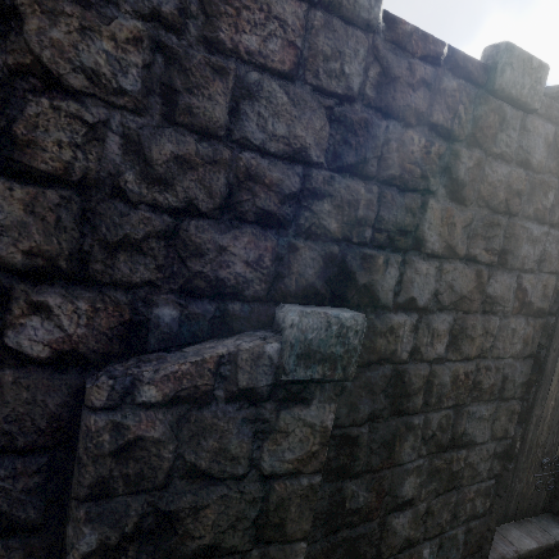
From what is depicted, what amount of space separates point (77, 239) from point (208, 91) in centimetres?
96

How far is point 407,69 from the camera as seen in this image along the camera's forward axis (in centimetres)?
254

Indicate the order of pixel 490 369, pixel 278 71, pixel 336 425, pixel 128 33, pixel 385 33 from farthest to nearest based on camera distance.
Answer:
1. pixel 490 369
2. pixel 336 425
3. pixel 385 33
4. pixel 278 71
5. pixel 128 33

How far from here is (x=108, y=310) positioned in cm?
205

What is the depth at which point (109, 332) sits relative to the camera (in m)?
2.07

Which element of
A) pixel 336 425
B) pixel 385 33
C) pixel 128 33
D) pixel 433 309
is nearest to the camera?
pixel 128 33

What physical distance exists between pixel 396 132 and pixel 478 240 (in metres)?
1.19

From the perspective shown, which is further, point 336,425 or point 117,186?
point 336,425

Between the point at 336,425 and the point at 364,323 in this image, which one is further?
the point at 336,425

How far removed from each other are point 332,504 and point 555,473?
12.8 feet

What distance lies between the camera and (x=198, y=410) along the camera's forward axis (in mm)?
2053

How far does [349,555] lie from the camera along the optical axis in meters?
3.09

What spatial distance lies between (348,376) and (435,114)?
1.83 m

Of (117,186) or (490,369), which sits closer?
(117,186)

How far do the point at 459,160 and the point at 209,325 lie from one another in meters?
2.11

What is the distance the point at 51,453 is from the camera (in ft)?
6.70

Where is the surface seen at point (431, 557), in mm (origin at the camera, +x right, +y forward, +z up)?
(1382, 3702, -2510)

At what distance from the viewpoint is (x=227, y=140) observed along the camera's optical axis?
2.15 meters

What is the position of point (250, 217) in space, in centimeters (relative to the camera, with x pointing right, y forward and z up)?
(-16, 226, 34)

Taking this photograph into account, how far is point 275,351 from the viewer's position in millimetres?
2168

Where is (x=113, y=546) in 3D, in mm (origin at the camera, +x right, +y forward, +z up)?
(-781, 1997, -1263)

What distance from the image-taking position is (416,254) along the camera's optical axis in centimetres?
290

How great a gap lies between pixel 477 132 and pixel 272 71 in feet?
5.46
